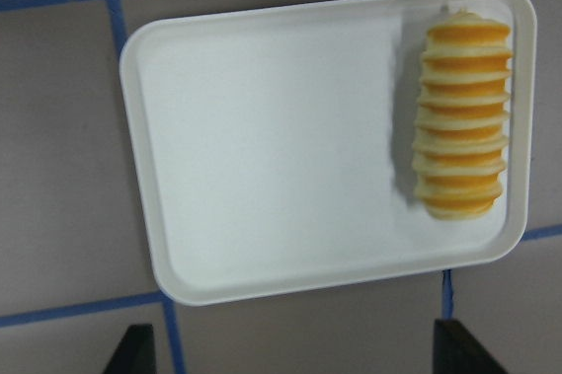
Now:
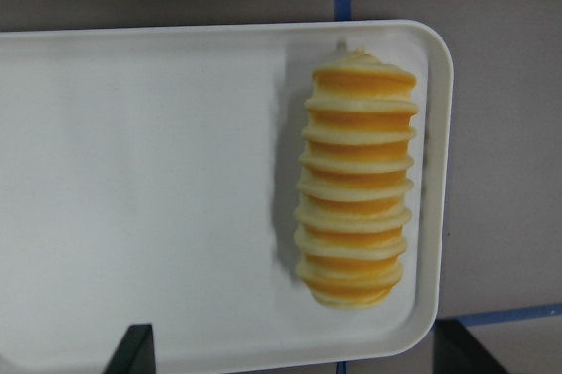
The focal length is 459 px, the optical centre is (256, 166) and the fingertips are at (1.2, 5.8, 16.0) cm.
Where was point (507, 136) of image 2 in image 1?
out of view
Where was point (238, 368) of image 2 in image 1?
[366, 278]
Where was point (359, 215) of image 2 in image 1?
[471, 140]
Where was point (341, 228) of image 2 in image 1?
[457, 151]
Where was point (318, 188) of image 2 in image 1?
[437, 122]
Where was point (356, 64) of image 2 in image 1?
[465, 20]
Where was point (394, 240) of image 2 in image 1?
[497, 159]
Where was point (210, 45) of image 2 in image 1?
[343, 16]
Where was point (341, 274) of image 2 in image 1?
[456, 190]
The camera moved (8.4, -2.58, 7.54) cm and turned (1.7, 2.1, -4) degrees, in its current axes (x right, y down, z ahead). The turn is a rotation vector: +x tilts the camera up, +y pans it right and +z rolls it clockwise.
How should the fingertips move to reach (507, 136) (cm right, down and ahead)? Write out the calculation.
Same point in image 1: out of view, so can't triangulate
Estimated depth ≈ 30.0 cm
Right of the camera = (x - centre x) × depth / focal length = (507 - 256) × 30.0 / 459 = 16.4 cm
Down from the camera = (y - centre y) × depth / focal length = (136 - 166) × 30.0 / 459 = -2.0 cm
Offset = (right, down, depth) - fingertips = (16.4, -2.0, 30.0) - (1.2, 5.8, 16.0) = (15.2, -7.8, 14.0) cm
Between the fingers? no
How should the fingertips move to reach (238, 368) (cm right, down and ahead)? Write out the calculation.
Same point in image 1: (366, 278)
Lens distortion: small
Corrected for the turn = (366, 278) rotated by (-1.7, -2.1, 4) degrees = (341, 298)
Shift in x = 341 - 238 = 103 px
Pixels from centre = 341 - 256 = 85 px
Depth = (focal length × move right - pixels from centre × move ahead) / shift = (459 × 8.4 - 85 × 7.54) / 103 = (3855.6 - 640.9) / 103 = 3214.7 / 103 = 31.2 cm
Right of the camera = (x - centre x) × depth / focal length = (238 - 256) × 31.2 / 459 = -1.2 cm
Down from the camera = (y - centre y) × depth / focal length = (368 - 166) × 31.2 / 459 = 13.7 cm
Offset = (right, down, depth) - fingertips = (-1.2, 13.7, 31.2) - (1.2, 5.8, 16.0) = (-2.4, 7.9, 15.2) cm
Between the fingers? no
